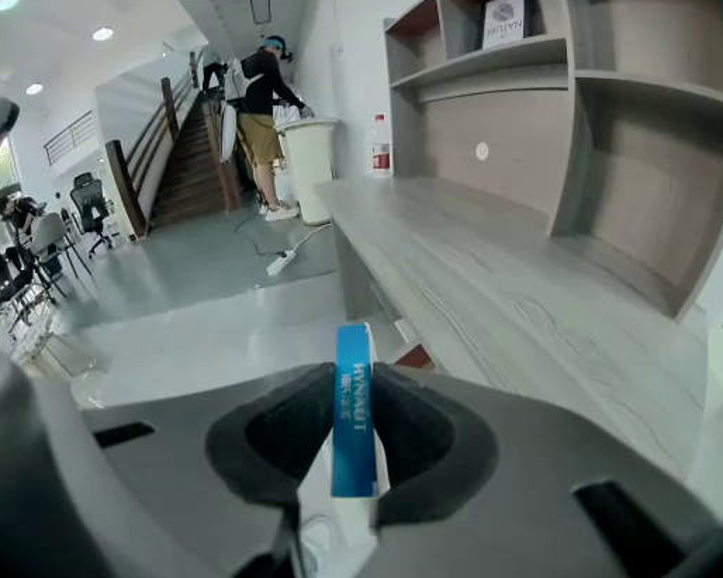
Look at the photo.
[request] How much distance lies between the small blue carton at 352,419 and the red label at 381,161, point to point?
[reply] about 76.0 cm
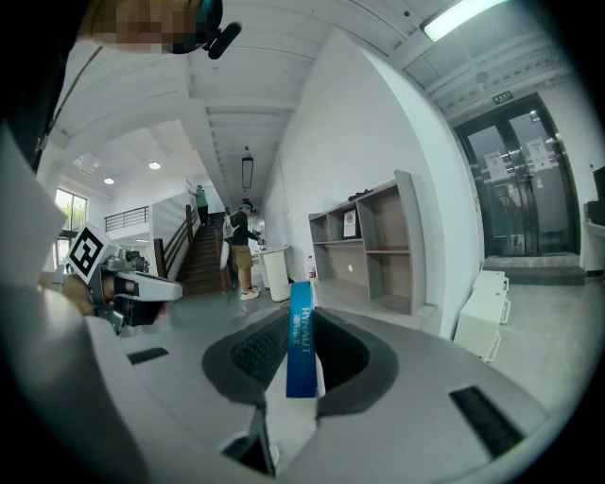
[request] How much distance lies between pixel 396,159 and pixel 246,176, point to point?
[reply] about 262.8 cm
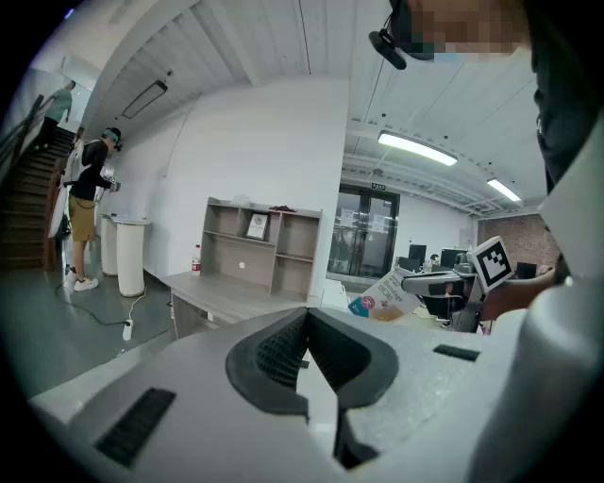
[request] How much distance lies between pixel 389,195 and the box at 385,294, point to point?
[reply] about 420.7 cm
